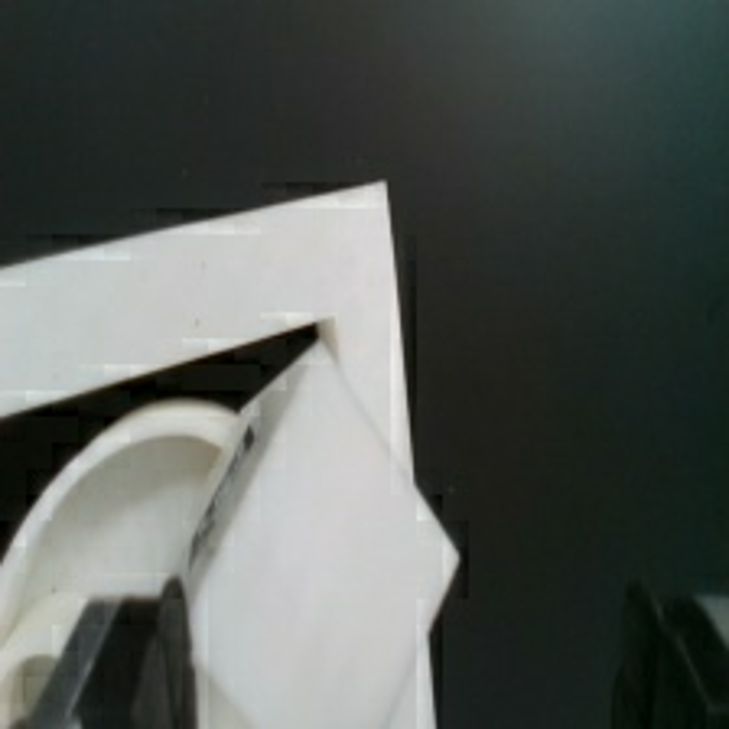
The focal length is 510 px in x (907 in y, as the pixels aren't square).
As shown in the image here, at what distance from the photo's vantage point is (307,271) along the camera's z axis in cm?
15.0

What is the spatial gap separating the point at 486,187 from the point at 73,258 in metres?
0.14

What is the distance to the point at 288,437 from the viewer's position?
0.09 m

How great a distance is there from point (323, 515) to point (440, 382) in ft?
0.37

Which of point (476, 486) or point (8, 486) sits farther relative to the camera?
point (476, 486)

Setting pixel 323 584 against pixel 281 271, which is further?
pixel 281 271

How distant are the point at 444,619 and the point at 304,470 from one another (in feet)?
0.42

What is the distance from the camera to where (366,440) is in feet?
0.30

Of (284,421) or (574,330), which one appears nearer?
(284,421)

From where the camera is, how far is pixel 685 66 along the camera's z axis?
8.98 inches

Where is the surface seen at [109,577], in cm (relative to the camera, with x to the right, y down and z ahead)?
(-7.7, 3.6, 15.2)

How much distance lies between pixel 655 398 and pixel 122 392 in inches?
8.43

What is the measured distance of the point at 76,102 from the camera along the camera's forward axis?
0.16 meters

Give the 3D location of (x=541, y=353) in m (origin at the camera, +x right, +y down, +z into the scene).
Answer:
(0.070, -0.001, 0.210)

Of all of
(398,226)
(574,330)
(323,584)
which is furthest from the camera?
(574,330)

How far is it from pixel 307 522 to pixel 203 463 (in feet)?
0.24

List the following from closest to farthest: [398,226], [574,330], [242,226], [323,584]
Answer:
[323,584]
[242,226]
[398,226]
[574,330]

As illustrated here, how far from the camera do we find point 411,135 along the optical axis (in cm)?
19.1

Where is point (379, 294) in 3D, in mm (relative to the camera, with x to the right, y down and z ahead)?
(3, -11, 157)

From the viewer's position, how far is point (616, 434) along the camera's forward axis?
22.2cm

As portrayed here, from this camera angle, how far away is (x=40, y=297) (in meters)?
0.13

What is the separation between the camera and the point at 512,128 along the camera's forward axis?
0.20m

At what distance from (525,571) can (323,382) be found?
14.7 cm
